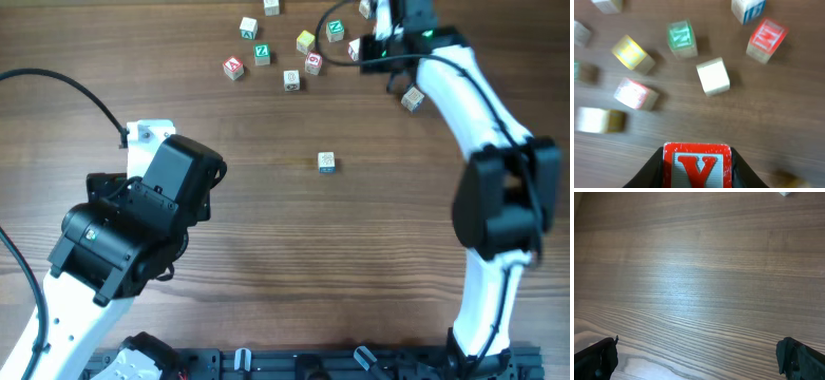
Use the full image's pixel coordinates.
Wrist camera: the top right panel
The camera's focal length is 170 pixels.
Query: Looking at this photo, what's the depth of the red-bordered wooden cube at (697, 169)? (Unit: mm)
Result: 77 mm or so.
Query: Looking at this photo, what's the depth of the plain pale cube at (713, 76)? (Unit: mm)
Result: 194 mm or so.
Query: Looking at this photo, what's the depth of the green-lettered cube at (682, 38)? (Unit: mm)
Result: 208 mm or so.
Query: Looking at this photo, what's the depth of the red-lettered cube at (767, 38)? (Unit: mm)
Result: 191 mm or so.
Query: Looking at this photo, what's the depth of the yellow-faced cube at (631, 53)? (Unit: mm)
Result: 216 mm or so.
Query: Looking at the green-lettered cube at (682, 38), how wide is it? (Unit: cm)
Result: Around 3.5 cm, I'd say.
